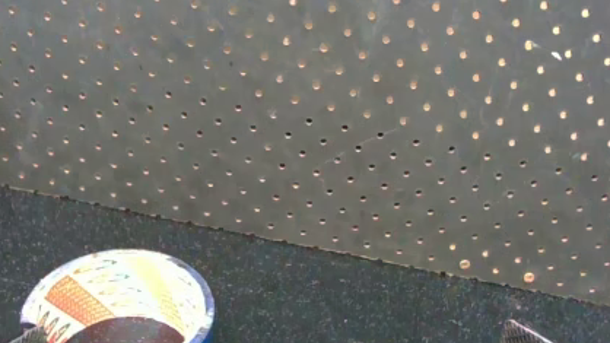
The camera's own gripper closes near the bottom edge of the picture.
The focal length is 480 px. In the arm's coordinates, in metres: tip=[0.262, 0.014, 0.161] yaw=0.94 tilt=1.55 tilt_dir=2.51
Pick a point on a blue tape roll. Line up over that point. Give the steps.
Blue tape roll: at (121, 342)
Where the gripper would land: below the image
Offset right in the image ≈ -0.068 m
Offset up in the image ≈ 0.124 m
Image right, in the arm's axes = (cos(yaw), sin(yaw)) = (cos(0.94), sin(0.94)) = (0.590, 0.808)
Image up, in the arm's axes = (-sin(yaw), cos(yaw)) = (-0.808, 0.590)
Move = offset right × image right + offset up × image up = -0.068 × (0.590, 0.808) + 0.124 × (-0.808, 0.590) = (-0.140, 0.018) m
New position = tip + move = (0.262, 0.014) + (-0.140, 0.018) = (0.122, 0.032) m
Distance to move = √((-0.140)² + 0.018²) = 0.141 m
Lined up to begin with (within 0.02 m)? 0.141 ≥ 0.02, so no
